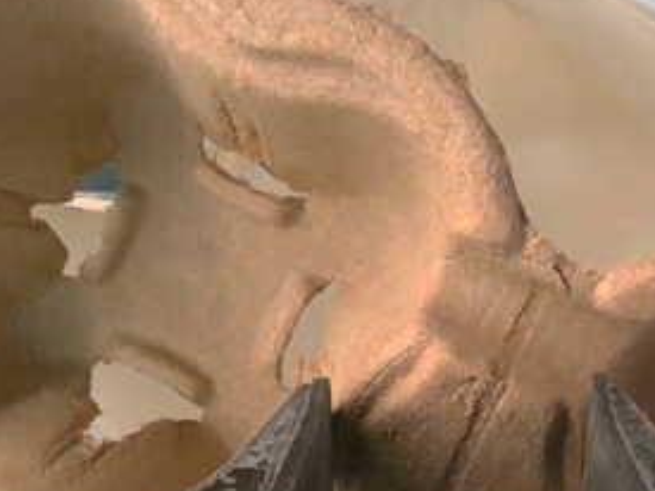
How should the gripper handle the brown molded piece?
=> Grip it gently on a solid section away from the openings, since the thin material could tear or crush.
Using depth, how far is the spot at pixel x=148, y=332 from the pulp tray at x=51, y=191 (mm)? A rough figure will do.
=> 28 mm
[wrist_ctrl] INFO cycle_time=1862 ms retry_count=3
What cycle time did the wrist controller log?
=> The logged cycle time was 1862 ms.
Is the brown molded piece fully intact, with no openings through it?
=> No, it has several openings going right through it.
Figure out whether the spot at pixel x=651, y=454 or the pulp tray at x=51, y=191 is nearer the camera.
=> the spot at pixel x=651, y=454
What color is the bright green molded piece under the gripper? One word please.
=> Brown
